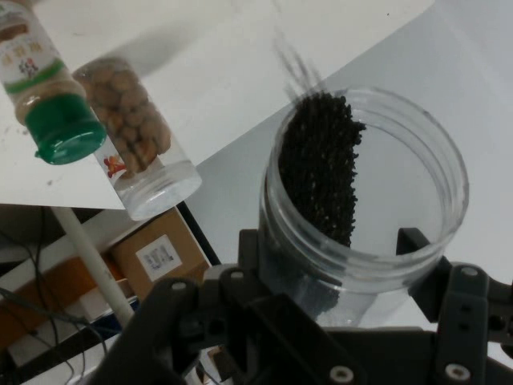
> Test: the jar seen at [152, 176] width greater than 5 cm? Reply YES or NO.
YES.
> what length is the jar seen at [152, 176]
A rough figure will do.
around 13 cm
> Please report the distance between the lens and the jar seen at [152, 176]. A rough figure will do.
Approximately 37 cm.
